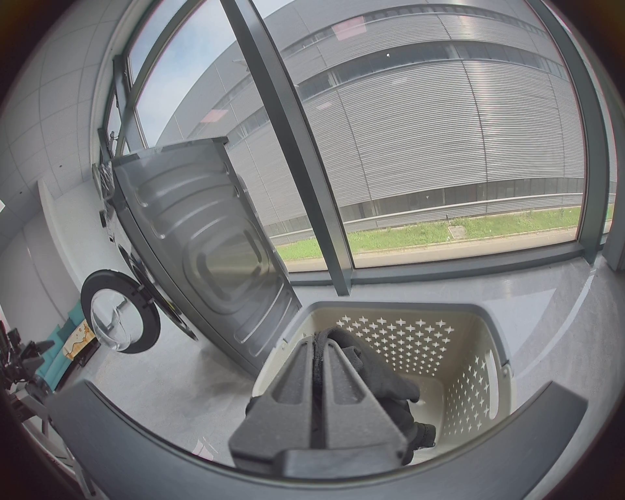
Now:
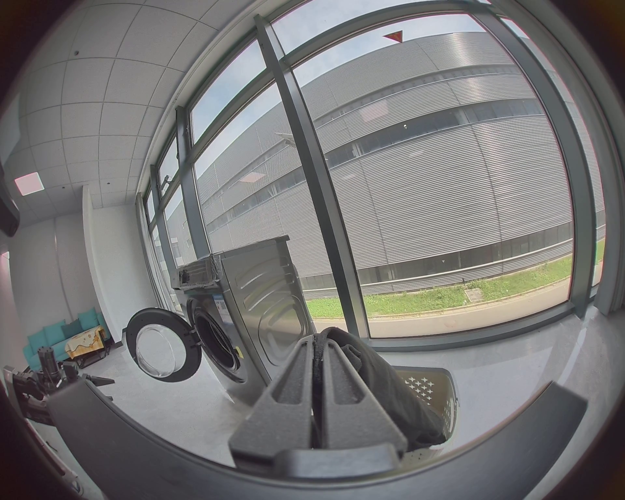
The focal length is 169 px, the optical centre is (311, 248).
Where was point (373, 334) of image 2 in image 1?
[358, 265]
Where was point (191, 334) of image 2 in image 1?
[139, 292]
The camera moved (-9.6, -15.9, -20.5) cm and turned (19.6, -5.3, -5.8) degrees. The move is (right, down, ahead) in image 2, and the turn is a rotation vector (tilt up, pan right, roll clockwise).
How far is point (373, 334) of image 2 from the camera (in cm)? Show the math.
Same point in image 1: (358, 265)
Lens distortion: too large to triangulate
Estimated depth ≈ 98.0 cm
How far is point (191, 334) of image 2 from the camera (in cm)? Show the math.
Same point in image 1: (139, 292)
Lens distortion: too large to triangulate
Estimated depth ≈ 71.2 cm
